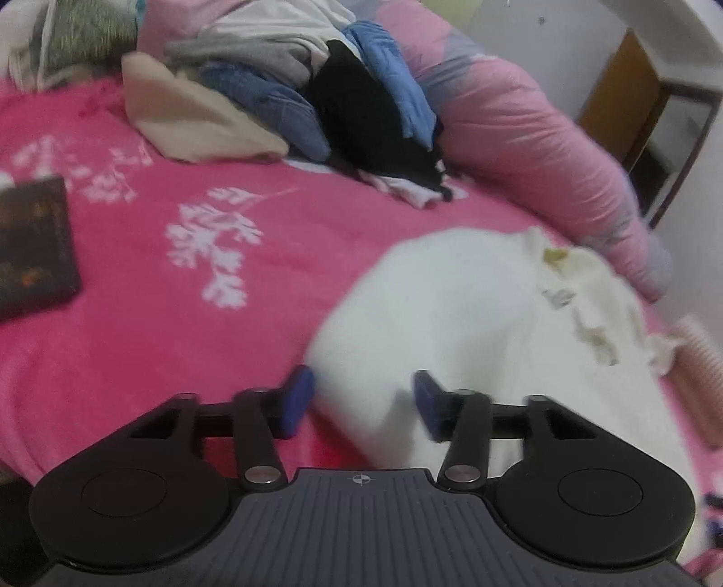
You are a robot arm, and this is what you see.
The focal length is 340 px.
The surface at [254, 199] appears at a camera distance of 0.294 m.
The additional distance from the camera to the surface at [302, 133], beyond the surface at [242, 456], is 0.333 m.
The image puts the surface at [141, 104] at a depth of 0.310 m.
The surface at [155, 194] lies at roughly 0.236 m from the camera.
